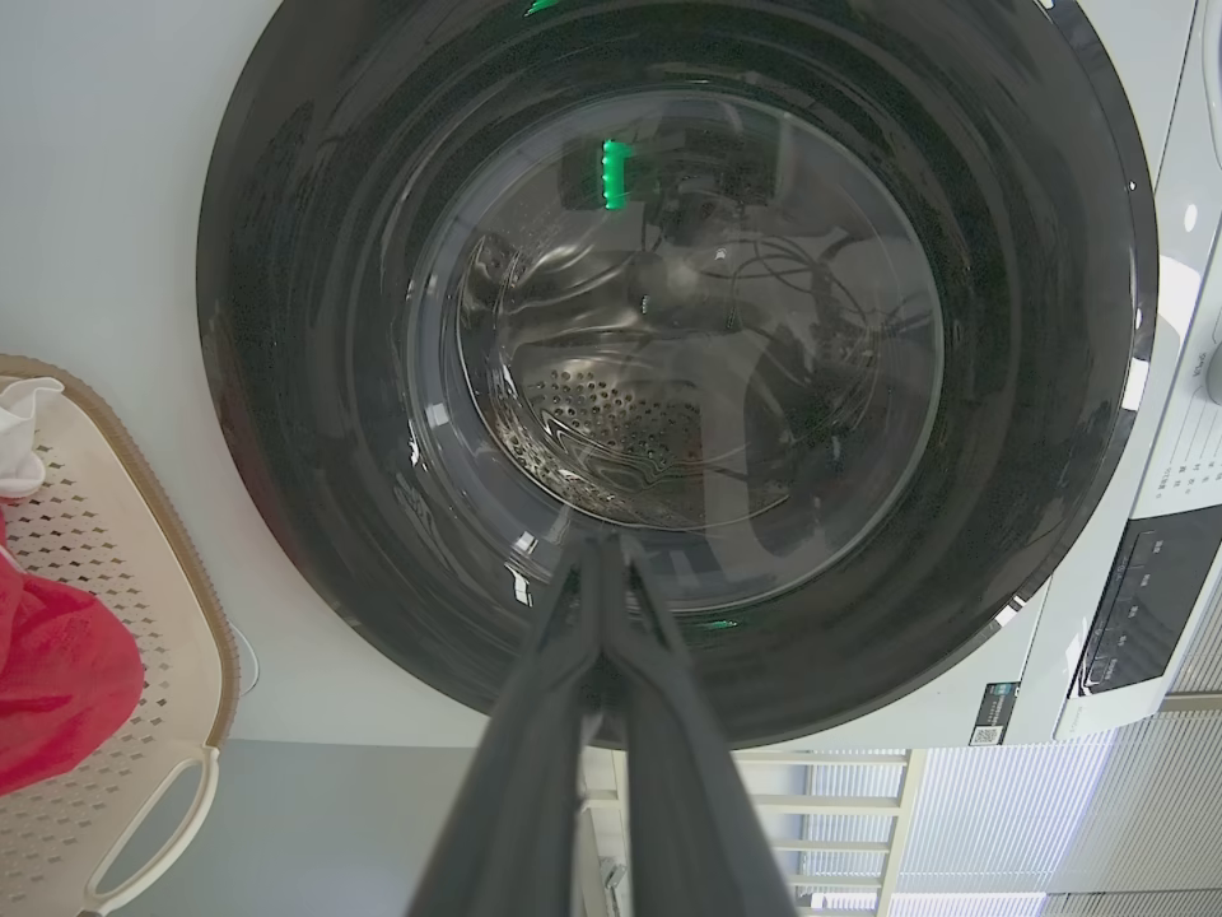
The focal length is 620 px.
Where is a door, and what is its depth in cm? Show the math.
Location: (315, 382)
Edges: (208, 373), (1128, 373)
Size in the image = 1128 − 208 = 920 px
True size ≈ 44.2 cm
Distance = focal length × true size ÷ size in the image = 620 × 44.2 ÷ 920 = 29.8 cm
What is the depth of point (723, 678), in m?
0.381
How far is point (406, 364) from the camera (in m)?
0.345
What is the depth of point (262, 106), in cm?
25.4
